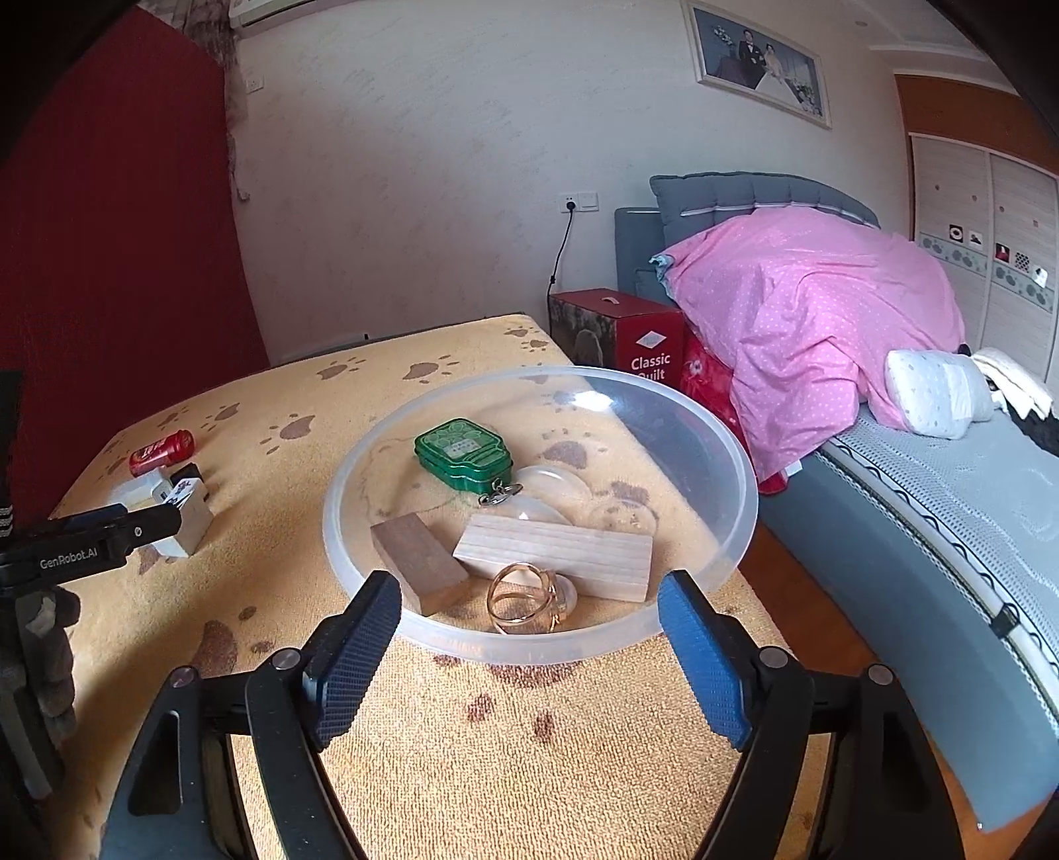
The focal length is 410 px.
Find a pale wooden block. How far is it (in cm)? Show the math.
Pixel: (556, 553)
Endpoints: (458, 543), (650, 570)
Span in pixels = sqrt((650 - 458)^2 + (570 - 543)^2) = 194 px
Real span ≈ 8.9 cm
Depth = focal length * real span / span in pixels = 410 * 8.9 / 194 = 18.8 cm
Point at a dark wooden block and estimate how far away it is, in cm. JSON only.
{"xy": [417, 559], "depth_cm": 18.2}
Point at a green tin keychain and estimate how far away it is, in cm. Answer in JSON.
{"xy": [464, 454], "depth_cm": 24.1}
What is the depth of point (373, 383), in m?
0.399
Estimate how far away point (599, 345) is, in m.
1.306
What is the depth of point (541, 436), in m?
0.289
